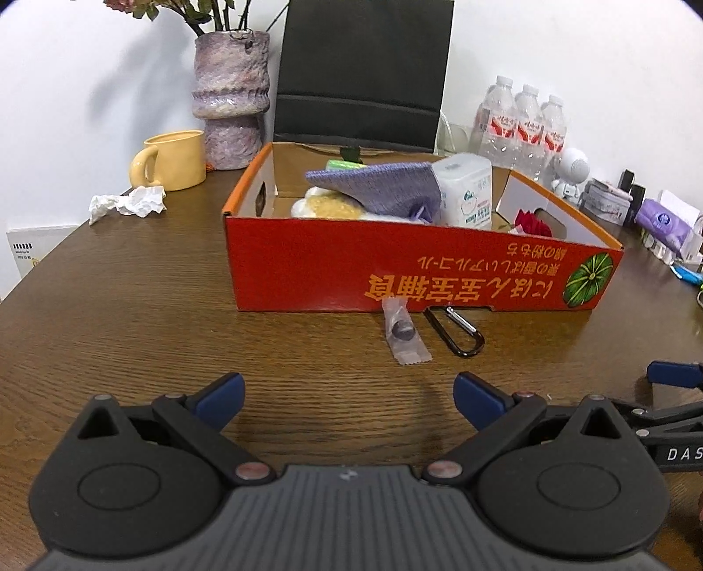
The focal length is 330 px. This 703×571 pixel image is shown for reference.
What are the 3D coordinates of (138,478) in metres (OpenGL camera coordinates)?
(-0.042, -0.036, -0.047)

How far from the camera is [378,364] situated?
0.625 feet

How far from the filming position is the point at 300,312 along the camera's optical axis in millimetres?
222

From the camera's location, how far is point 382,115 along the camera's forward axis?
0.449 meters

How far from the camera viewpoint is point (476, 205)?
0.899 feet

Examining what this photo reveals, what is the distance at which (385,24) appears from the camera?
36.6cm

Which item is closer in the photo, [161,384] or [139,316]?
[161,384]

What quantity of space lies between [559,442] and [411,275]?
0.156m

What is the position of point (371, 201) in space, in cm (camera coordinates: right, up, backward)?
(1.6, 6.7, -23.1)

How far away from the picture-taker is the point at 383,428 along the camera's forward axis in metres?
0.156

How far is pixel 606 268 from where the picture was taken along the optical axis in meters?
0.226

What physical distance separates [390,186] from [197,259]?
0.575 feet

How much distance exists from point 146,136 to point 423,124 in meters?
0.556

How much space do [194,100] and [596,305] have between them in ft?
2.054

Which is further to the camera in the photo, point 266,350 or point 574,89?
point 574,89

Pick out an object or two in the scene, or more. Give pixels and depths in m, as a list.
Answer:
- yellow mug (174,160): 0.382 m
- black carabiner (457,332): 0.220 m
- purple cloth (378,187): 0.219 m
- white tissue pack (466,193): 0.261 m
- purple vase (231,101): 0.416 m
- red cardboard box (422,272): 0.209 m

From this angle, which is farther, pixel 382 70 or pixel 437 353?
pixel 382 70

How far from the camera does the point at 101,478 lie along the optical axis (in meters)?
0.044
